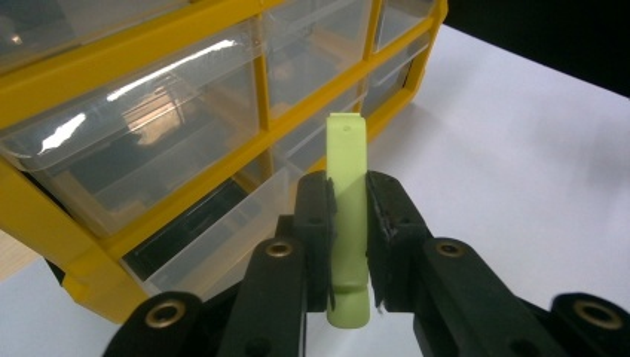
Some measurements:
<question>ok so the spot at column 418, row 116 and the cabinet at column 149, row 134, which one is further away from the camera in this shot
(A) the cabinet at column 149, row 134
(B) the spot at column 418, row 116</question>
<answer>B</answer>
<question>Order the spot at column 614, row 115 and the spot at column 176, row 305 by distance to the camera: which is closest?
(A) the spot at column 176, row 305
(B) the spot at column 614, row 115</question>
<answer>A</answer>
<question>If I'm looking through this camera, how far away is the spot at column 467, row 92?
(A) 221 mm
(B) 460 mm</question>
<answer>B</answer>
<question>How far into the scene is the spot at column 546, row 168, counting from the camera?
(A) 269 mm
(B) 384 mm
(C) 546 mm
(D) 778 mm</question>
<answer>B</answer>
<question>Between the spot at column 225, row 149 and the spot at column 572, row 124, what's closest to the camera?
(A) the spot at column 225, row 149
(B) the spot at column 572, row 124</question>
<answer>A</answer>
